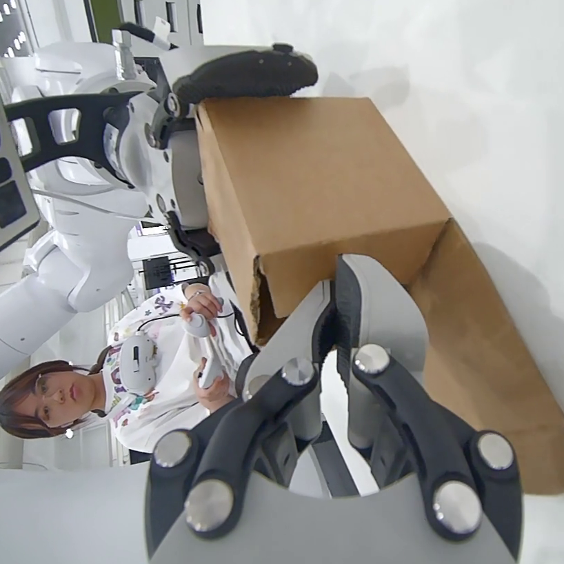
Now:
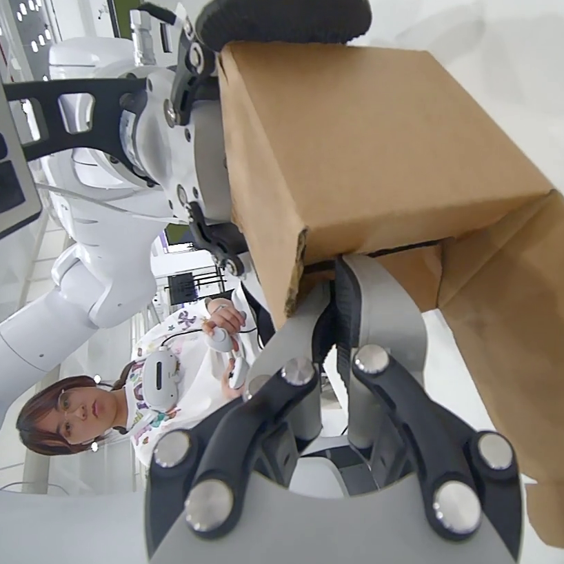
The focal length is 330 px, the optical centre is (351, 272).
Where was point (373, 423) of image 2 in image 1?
on the gripper
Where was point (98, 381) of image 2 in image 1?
[74, 366]
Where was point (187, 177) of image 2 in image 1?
[165, 188]
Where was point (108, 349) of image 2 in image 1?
[81, 335]
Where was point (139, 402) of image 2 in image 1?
[117, 385]
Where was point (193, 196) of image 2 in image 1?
[171, 206]
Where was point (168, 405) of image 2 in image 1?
[146, 388]
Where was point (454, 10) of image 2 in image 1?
[389, 68]
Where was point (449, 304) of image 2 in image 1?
hidden
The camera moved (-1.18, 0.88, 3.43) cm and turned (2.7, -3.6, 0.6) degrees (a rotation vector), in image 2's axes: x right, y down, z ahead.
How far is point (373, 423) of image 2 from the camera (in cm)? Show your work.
Match in image 1: it moves with the camera, so can't triangulate
Depth by eye: about 8.1 cm
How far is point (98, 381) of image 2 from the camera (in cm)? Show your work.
Match in image 1: (74, 366)
Lens distortion: too large to triangulate
Depth by eye: about 85.4 cm
